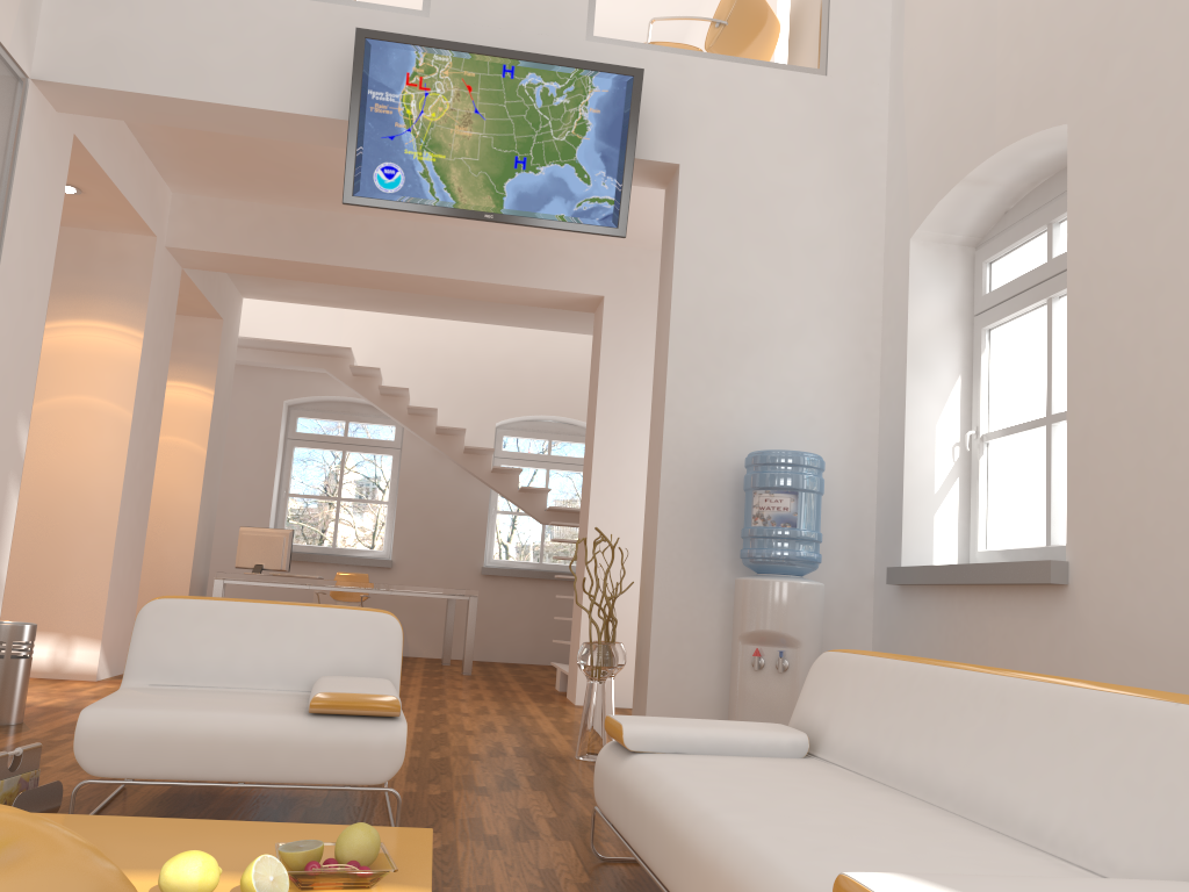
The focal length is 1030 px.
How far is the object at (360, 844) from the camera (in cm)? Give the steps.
Endpoints: (335, 844), (380, 844)
True span ~ 9.6 cm
Span in pixels = 380 - 335 = 45 px
Distance = focal length * true span / span in pixels = 1030 * 9.6 / 45 = 219.7 cm
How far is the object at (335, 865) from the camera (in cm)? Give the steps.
Endpoints: (304, 868), (370, 868)
True span ~ 13.3 cm
Span in pixels = 370 - 304 = 66 px
Distance = focal length * true span / span in pixels = 1030 * 13.3 / 66 = 207.6 cm
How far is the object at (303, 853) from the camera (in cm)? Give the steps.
Endpoints: (277, 855), (324, 848)
True span ~ 9.8 cm
Span in pixels = sqrt((324 - 277)**2 + (855 - 848)**2) = 48 px
Distance = focal length * true span / span in pixels = 1030 * 9.8 / 48 = 210.3 cm
